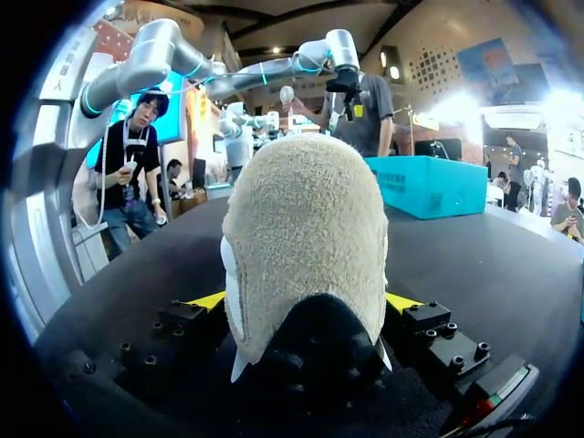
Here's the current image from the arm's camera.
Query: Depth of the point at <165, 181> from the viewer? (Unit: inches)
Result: 47.0 in.
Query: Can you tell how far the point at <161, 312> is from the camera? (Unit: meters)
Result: 0.062 m.
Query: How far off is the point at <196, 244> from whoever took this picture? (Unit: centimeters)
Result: 30.3 cm.
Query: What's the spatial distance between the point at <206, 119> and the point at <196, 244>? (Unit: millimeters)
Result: 5333 mm.
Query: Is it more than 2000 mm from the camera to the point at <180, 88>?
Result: Nope.
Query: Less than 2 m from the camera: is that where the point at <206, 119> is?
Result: Nope.
